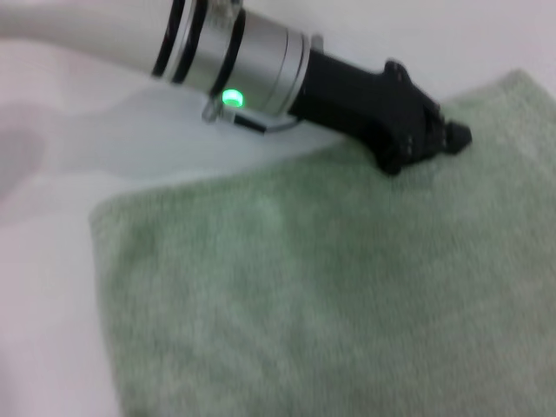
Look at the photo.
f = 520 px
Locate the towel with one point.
305,287

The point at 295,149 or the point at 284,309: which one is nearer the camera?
point at 284,309

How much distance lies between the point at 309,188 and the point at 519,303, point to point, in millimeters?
156

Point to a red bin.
no red bin in view

